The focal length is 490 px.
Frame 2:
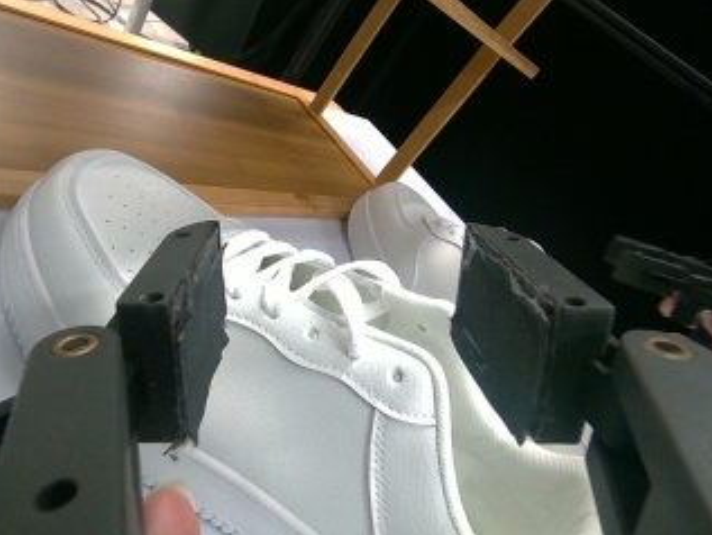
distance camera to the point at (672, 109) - 1158 millimeters
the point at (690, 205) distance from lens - 1150 millimeters
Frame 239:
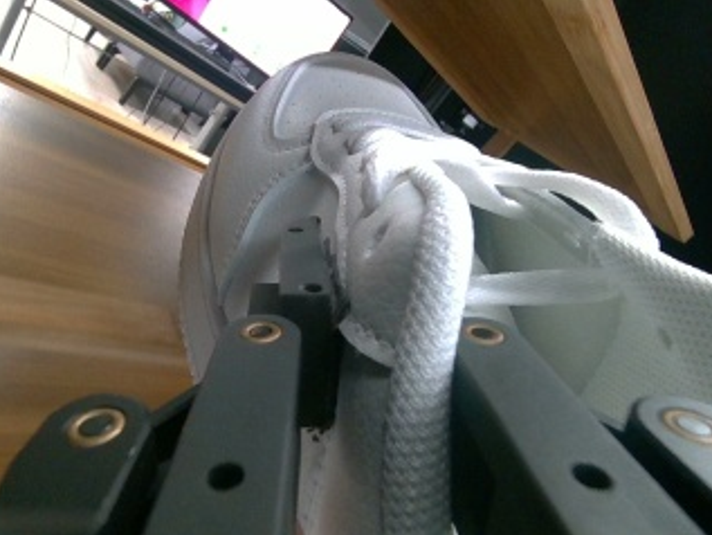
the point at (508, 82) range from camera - 334 millimeters
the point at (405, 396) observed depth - 76 millimeters
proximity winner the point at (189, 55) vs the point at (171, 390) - the point at (171, 390)
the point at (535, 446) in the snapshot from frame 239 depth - 58 millimeters
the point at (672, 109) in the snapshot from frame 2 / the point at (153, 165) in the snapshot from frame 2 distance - 1225 millimeters
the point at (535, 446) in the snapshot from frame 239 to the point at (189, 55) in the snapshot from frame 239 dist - 1247 millimeters
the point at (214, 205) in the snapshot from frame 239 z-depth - 166 millimeters
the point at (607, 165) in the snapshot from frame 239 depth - 349 millimeters
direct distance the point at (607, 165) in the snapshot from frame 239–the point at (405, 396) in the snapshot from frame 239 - 331 millimeters
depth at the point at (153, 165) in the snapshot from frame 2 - 319 millimeters
